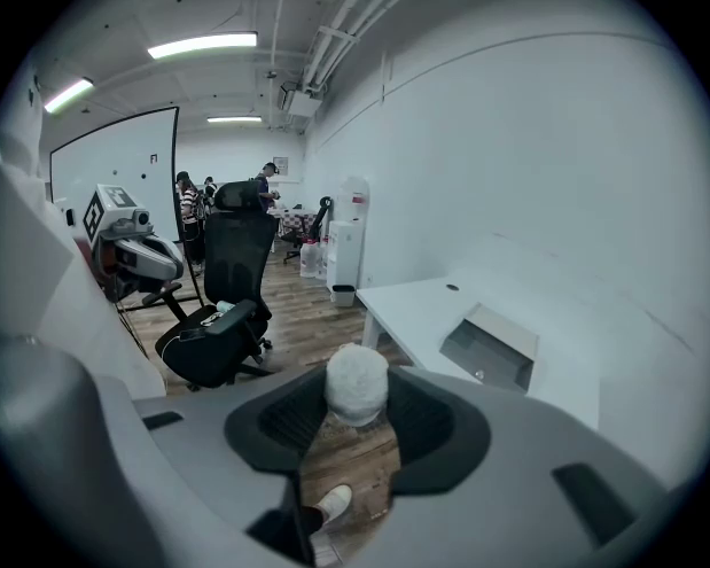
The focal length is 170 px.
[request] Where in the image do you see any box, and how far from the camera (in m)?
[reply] (489, 350), 0.405 m
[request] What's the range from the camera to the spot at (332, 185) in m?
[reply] roughly 2.275 m
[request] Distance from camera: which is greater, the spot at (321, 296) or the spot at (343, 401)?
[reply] the spot at (321, 296)
